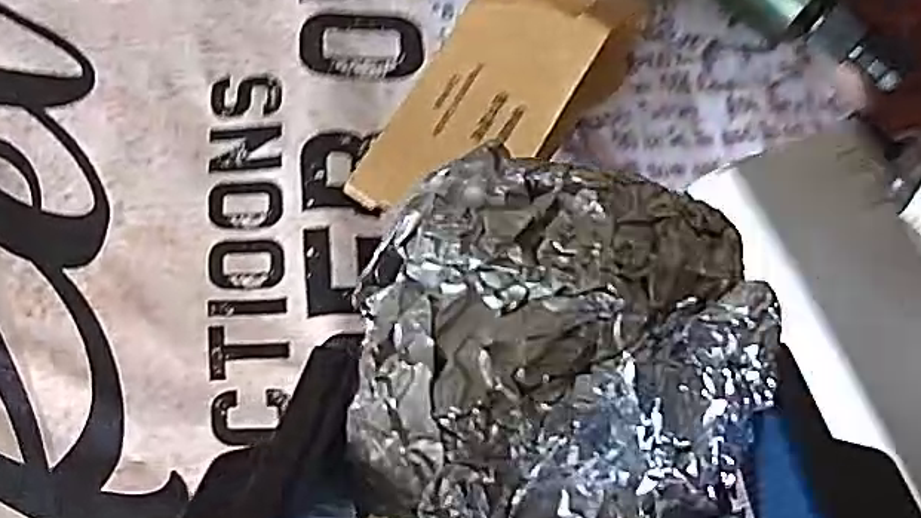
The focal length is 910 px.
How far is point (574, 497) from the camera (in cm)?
9.5
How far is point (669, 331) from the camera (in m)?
0.098
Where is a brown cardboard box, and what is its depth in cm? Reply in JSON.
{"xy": [539, 45], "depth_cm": 24.9}
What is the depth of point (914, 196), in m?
0.271
